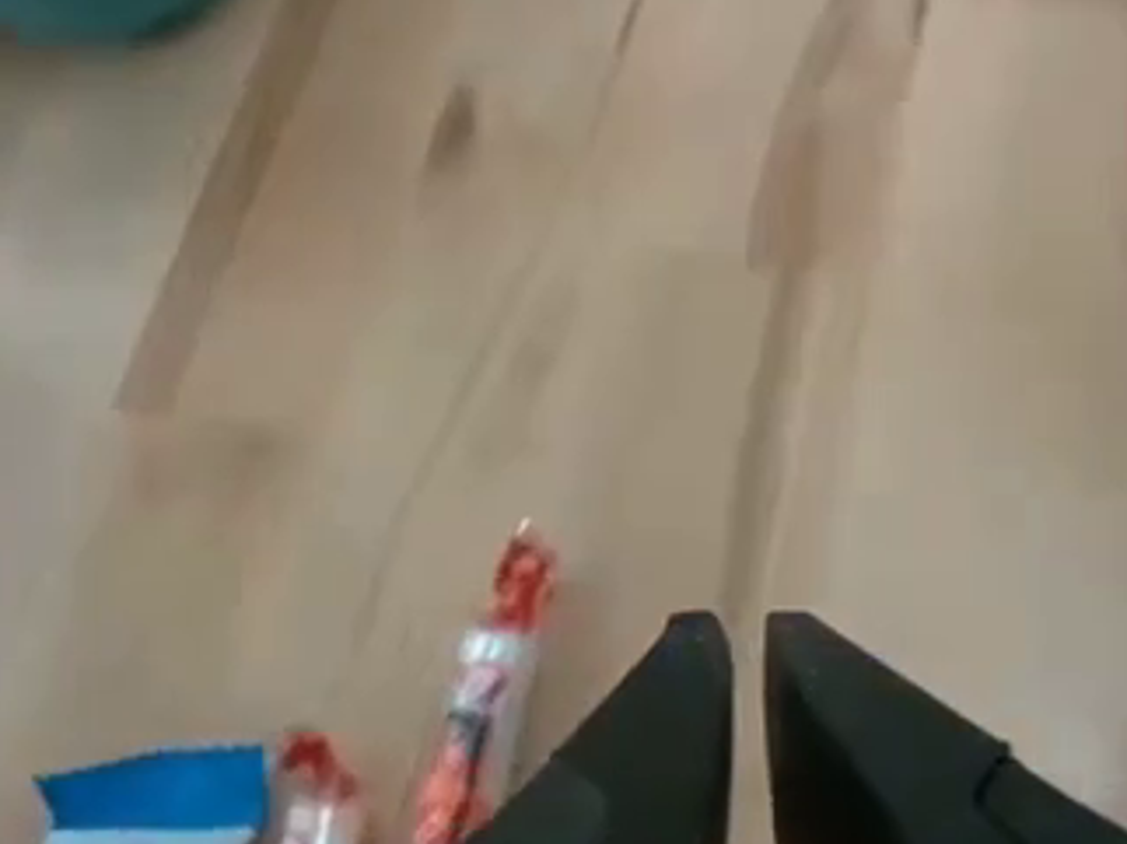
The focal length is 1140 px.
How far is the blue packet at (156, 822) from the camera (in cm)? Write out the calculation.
Actual span ~ 3.2 cm
Edge pixels: (50, 822), (264, 822)
Span in the image = 264 - 50 = 214 px
Depth = focal length * actual span / span in the image = 1140 * 3.2 / 214 = 17.0 cm
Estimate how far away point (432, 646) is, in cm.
18.1
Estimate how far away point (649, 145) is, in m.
0.21
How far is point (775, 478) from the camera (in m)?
0.18
